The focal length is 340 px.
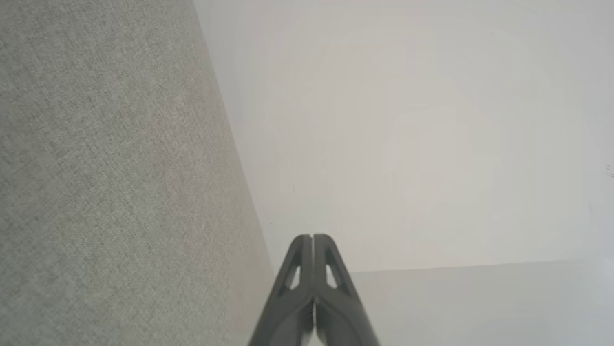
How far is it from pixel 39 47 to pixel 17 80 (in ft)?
0.067

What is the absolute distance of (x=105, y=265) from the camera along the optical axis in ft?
0.566

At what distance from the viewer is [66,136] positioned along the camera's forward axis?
157 mm

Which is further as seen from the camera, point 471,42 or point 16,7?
point 471,42

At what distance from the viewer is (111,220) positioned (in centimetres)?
17.9

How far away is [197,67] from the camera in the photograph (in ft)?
1.037

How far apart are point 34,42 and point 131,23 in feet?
0.259

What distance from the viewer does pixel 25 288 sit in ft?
0.430

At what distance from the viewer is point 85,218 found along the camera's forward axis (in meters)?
0.163

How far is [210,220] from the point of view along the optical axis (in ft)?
0.962

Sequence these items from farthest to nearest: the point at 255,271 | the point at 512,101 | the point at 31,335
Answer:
1. the point at 512,101
2. the point at 255,271
3. the point at 31,335

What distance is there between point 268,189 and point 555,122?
526 mm

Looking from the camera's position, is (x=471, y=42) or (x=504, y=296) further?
(x=504, y=296)

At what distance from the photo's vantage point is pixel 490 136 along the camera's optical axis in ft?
1.834

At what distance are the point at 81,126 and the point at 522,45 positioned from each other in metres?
0.548

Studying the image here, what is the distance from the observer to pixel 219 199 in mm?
317

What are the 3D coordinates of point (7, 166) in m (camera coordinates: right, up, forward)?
(-0.116, 0.003, 0.130)

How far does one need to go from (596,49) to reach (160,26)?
567 mm

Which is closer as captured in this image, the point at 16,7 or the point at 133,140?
the point at 16,7

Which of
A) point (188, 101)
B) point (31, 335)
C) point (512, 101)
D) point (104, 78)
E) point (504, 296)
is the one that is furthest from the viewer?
point (504, 296)

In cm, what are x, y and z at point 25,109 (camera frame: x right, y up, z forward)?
(-11.7, 2.6, 13.9)

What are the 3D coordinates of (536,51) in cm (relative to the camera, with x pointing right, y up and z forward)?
(33.6, 17.8, 47.6)

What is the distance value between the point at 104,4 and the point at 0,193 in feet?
0.404
